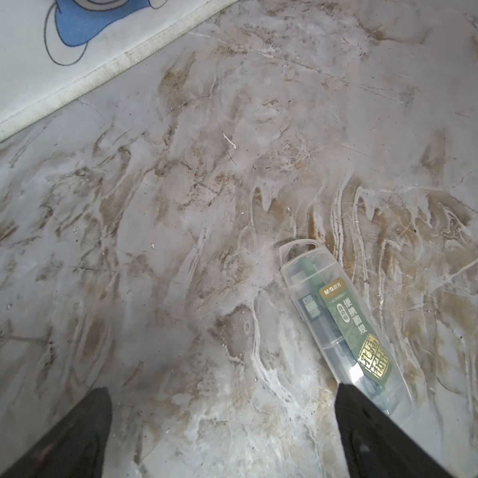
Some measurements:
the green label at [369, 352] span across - 2.2 cm.
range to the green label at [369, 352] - 18.7 cm.
